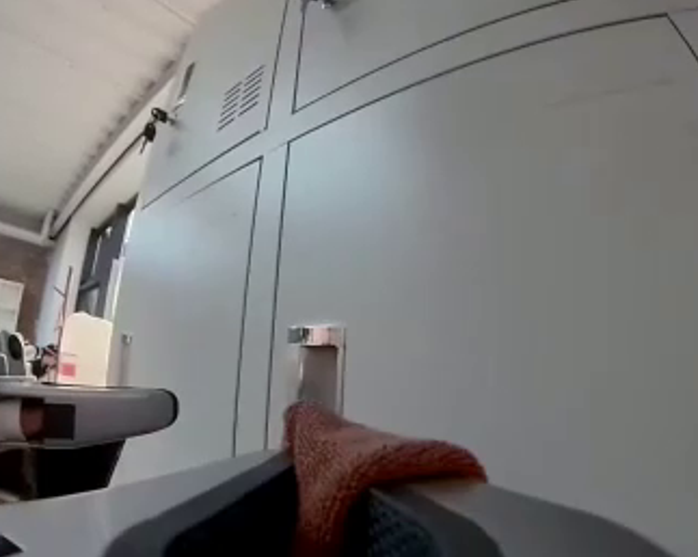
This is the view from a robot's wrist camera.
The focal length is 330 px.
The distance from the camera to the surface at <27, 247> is 297.6cm.
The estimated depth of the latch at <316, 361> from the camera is 18.3cm.
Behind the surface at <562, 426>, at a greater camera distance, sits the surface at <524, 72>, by 4.1cm.
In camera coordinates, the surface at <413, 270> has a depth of 16.5cm.
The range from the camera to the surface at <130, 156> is 203.9cm.
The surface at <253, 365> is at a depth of 21.0cm.
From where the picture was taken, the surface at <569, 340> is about 12.0cm away.
